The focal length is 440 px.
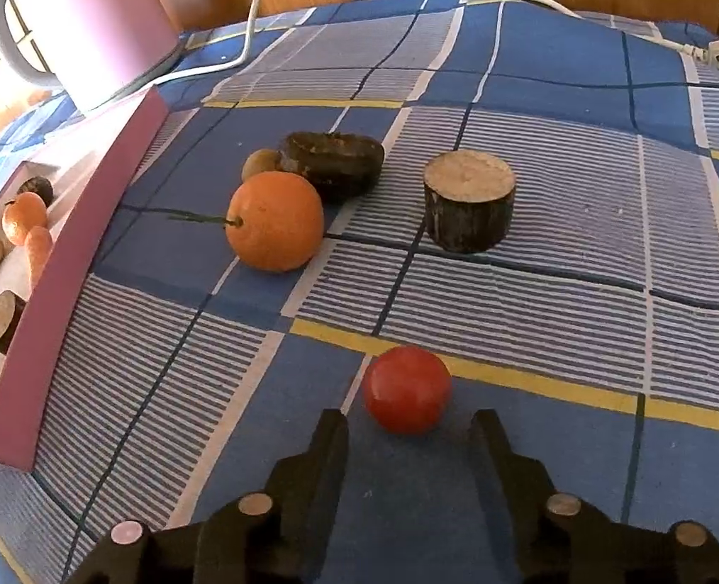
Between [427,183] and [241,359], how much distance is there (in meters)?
0.094

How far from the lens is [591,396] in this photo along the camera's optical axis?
11.8 cm

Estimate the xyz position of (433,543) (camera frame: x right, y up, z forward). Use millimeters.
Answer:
(19, -69, 103)

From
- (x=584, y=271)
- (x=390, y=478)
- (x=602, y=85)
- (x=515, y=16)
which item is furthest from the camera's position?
(x=515, y=16)

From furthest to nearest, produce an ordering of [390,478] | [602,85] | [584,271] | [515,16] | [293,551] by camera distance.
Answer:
[515,16]
[602,85]
[584,271]
[390,478]
[293,551]

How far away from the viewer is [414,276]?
0.163m

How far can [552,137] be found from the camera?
19.5 centimetres

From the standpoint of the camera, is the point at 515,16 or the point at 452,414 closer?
the point at 452,414

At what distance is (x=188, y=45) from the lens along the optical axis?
1.430 ft

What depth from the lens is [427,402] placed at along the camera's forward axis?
0.107 m

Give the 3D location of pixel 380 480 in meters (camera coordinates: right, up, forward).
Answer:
(0.005, -0.055, 0.119)

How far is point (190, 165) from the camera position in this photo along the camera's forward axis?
9.91 inches

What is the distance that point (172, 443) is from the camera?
140 mm

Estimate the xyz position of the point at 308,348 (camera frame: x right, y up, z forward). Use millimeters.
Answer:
(-18, -20, 153)

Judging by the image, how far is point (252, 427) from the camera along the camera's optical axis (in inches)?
5.43

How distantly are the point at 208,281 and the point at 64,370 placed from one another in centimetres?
8.7

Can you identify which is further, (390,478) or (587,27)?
(587,27)

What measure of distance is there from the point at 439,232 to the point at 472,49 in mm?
184

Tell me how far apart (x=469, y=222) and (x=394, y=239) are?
35 millimetres

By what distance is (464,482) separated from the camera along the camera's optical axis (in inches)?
4.43

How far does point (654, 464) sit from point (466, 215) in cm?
10.6

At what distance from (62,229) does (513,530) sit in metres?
0.233

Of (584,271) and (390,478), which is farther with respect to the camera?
(584,271)
